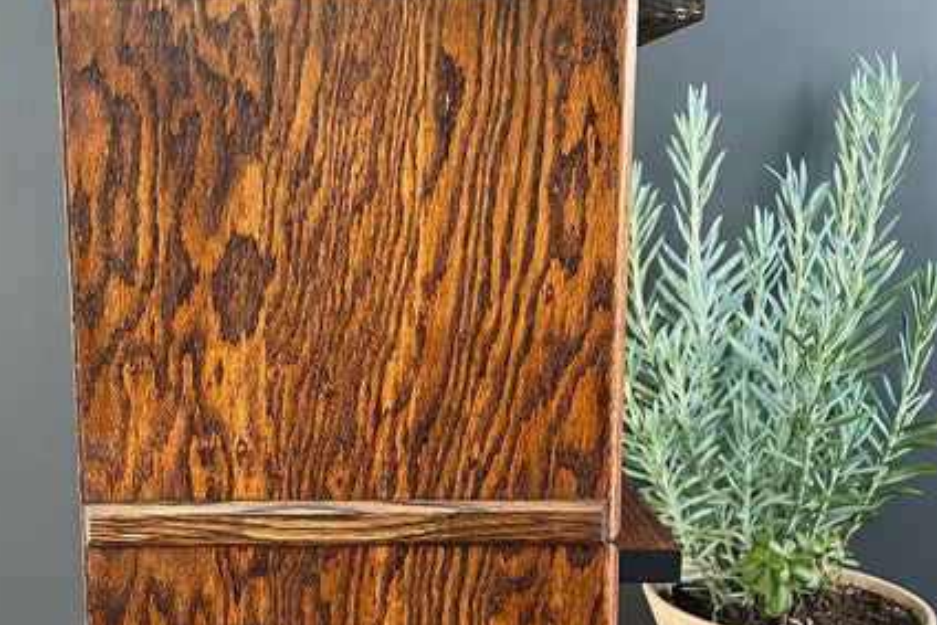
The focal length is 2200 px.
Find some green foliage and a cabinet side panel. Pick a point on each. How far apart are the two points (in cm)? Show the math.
Green foliage: pixel (781, 354), depth: about 221.4 cm
Cabinet side panel: pixel (343, 239), depth: about 137.1 cm
Gap across the image: about 43.5 cm
Depth gap = 221.4 - 137.1 = 84.3 cm
Total distance = sqrt(gap across the image^2 + depth gap^2) = sqrt(43.5^2 + 84.3^2) = 94.9 cm
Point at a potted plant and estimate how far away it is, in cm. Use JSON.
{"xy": [772, 544], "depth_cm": 211.5}
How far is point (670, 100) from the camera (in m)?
2.359
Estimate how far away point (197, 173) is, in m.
1.360
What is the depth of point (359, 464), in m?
1.392
